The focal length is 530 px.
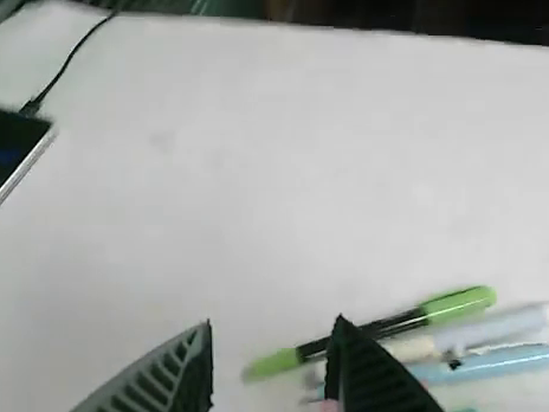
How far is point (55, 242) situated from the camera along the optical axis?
0.382 meters

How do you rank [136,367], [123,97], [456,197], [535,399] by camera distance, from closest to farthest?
[136,367] → [535,399] → [456,197] → [123,97]

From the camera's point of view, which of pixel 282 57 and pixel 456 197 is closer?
pixel 456 197

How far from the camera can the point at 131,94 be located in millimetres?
479

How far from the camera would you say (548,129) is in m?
0.389

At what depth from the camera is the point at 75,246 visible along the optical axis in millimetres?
377

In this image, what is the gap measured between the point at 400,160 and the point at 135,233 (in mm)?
196

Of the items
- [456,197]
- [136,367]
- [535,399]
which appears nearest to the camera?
[136,367]

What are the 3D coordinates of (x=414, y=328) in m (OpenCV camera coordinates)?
(0.078, 0.068, 0.300)

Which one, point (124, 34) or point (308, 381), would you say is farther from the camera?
point (124, 34)

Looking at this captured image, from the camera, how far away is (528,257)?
329 millimetres

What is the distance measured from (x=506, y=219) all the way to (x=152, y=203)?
0.792 ft

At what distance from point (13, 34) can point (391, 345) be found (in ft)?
1.688

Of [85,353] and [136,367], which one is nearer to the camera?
[136,367]

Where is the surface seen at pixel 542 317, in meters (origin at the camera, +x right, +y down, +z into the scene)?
(0.146, 0.061, 0.301)

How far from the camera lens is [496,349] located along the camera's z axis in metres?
0.290

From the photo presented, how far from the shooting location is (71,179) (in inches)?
16.60

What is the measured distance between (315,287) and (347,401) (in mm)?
232

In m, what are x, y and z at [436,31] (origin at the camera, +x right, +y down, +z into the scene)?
(0.381, -0.412, 1.318)

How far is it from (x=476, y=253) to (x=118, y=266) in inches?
9.10

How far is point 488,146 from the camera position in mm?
387

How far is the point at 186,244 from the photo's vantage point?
36.4 cm

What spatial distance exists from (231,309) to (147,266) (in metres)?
0.072
